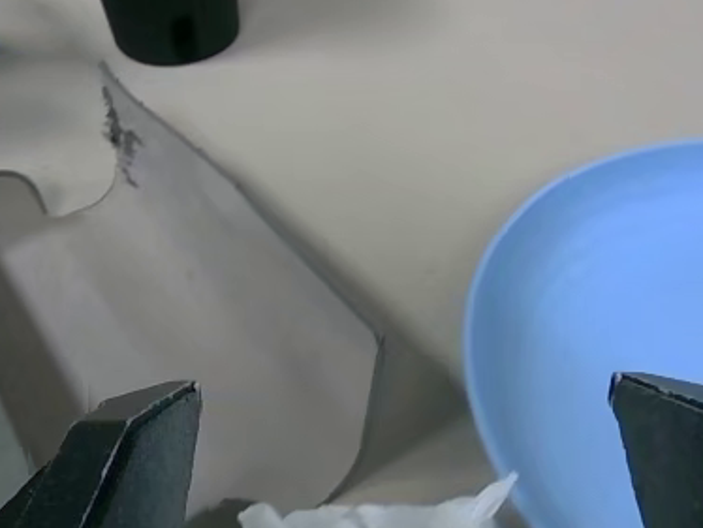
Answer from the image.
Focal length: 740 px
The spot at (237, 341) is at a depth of 222 mm.
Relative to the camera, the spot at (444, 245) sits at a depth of 242 mm.
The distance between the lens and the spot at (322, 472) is 184 mm.
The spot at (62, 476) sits 69 mm from the camera.
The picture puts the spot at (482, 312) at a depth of 201 mm.
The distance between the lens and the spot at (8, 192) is 268 mm.
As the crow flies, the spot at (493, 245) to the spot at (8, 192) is 176 mm.
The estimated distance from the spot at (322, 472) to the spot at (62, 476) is 121 mm.
